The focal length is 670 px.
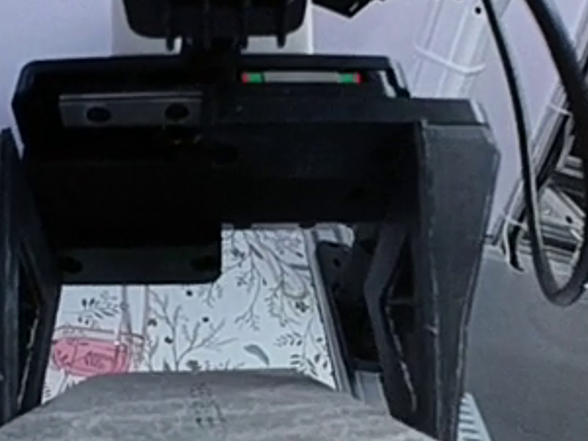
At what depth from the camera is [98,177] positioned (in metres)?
0.166

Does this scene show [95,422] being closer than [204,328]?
Yes

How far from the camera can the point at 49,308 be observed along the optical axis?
172 mm

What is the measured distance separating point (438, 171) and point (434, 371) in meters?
0.044

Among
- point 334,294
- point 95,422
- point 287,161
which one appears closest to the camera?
point 95,422

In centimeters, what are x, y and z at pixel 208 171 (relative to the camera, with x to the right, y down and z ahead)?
(-2.1, -1.2, 16.7)

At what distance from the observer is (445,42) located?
19.26 inches

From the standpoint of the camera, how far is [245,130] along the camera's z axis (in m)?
0.154

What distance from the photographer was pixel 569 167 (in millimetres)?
1275

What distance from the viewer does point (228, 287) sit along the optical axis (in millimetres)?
602

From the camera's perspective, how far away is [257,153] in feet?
0.525

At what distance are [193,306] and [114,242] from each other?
0.385 m

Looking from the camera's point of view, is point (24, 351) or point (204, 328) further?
point (204, 328)

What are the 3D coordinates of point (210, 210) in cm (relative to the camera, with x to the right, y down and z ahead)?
(-2.2, -0.3, 17.8)

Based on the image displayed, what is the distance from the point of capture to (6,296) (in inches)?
5.22

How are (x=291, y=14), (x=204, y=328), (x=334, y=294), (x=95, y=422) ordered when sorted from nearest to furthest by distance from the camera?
1. (x=95, y=422)
2. (x=291, y=14)
3. (x=204, y=328)
4. (x=334, y=294)

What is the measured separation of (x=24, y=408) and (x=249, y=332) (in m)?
0.414

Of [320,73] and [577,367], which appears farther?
[577,367]

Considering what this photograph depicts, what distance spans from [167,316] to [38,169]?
0.386m

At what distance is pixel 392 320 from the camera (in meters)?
0.177

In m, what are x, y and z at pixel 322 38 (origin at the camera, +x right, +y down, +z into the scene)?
(0.034, -0.201, 0.723)

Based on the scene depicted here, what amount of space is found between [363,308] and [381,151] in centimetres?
47.3

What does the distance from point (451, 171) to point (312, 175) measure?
36mm
